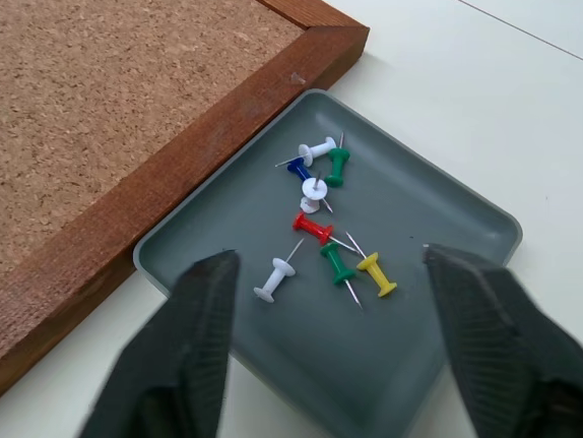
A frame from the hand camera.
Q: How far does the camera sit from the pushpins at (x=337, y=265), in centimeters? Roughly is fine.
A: ~13 centimeters.
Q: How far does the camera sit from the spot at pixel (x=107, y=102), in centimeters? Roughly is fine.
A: ~14 centimeters.
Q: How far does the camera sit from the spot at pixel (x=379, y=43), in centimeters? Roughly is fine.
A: ~19 centimeters.
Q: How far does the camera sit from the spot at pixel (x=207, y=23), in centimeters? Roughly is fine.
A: ~16 centimeters.
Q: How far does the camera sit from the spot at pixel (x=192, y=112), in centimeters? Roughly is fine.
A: ~14 centimeters.
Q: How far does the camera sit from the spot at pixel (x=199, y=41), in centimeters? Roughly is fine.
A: ~16 centimeters.
